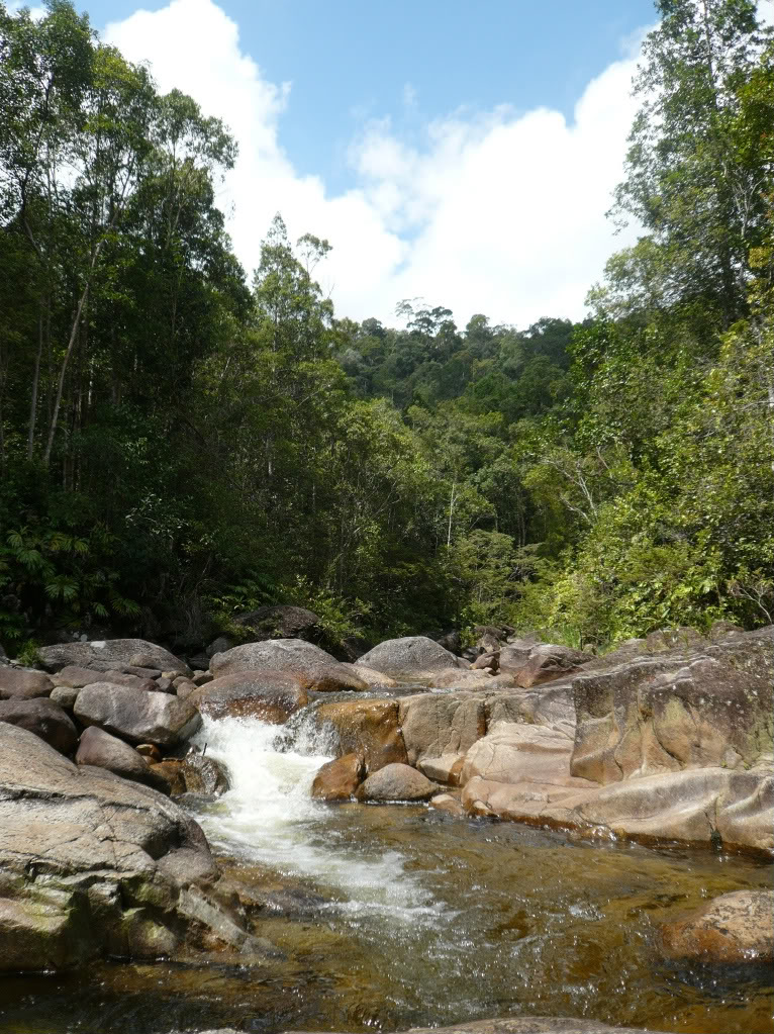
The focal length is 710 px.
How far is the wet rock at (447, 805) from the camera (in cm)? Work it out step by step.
Edges: (430, 798), (466, 813)
Real size ≈ 40.8 cm
Size in pixels = √((466 − 430)² + (813 − 798)²) = 39 px
Distance = focal length × real size ÷ size in pixels = 710 × 40.8 ÷ 39 = 742.8 cm
